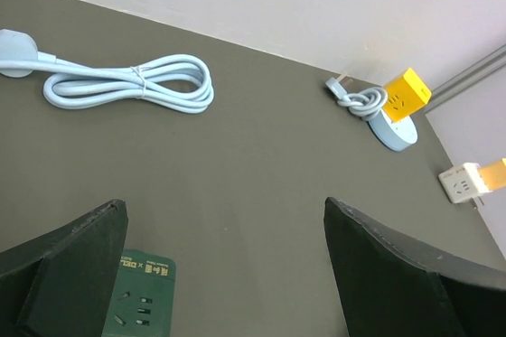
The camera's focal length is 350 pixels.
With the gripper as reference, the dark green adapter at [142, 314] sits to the left.
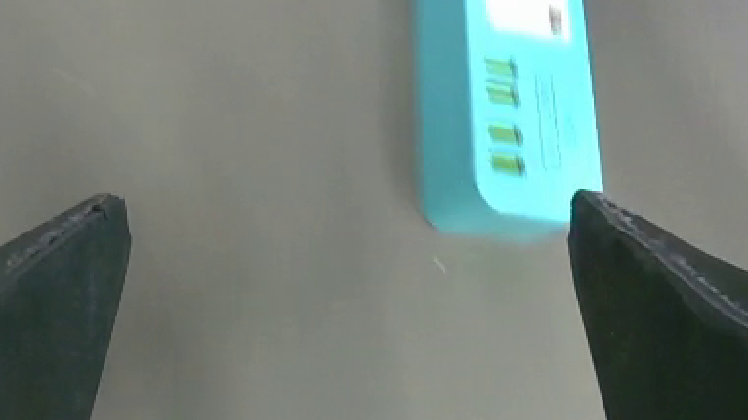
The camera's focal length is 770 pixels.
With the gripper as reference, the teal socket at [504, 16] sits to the right.
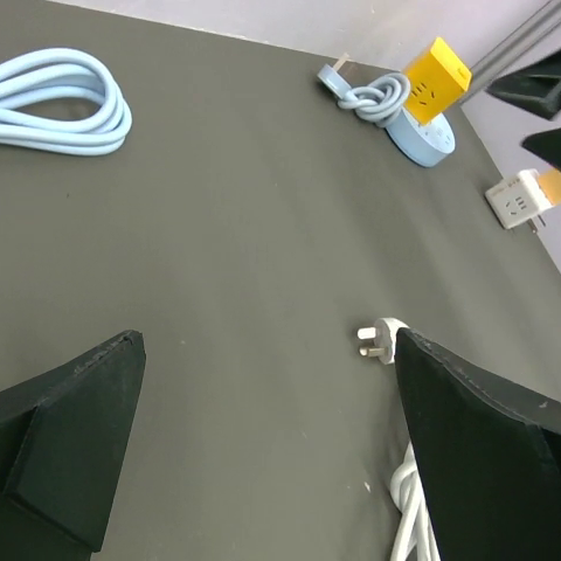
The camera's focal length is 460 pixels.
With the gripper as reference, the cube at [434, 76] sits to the right.
